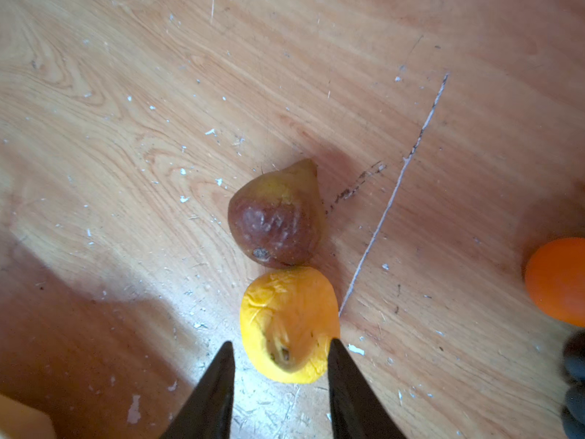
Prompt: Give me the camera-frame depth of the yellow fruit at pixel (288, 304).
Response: 4.8 in

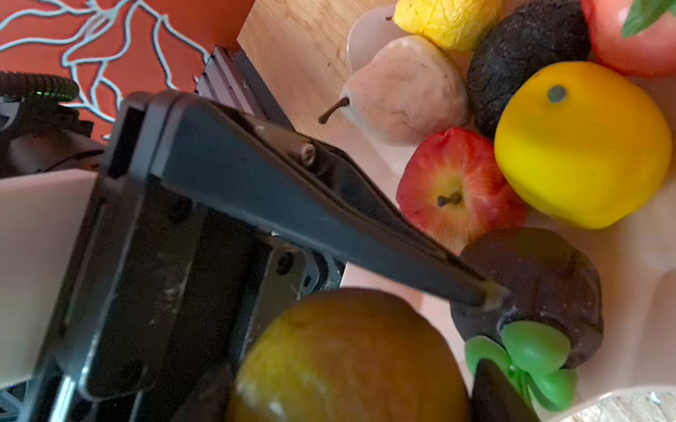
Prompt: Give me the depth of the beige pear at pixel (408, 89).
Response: 9.5 in

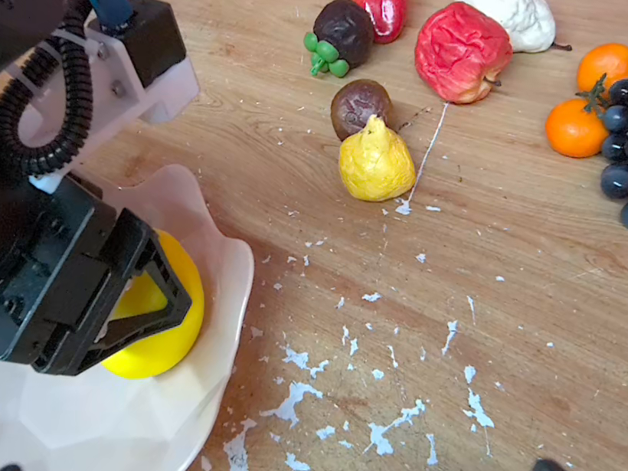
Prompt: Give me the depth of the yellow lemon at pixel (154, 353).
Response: 11.0 in

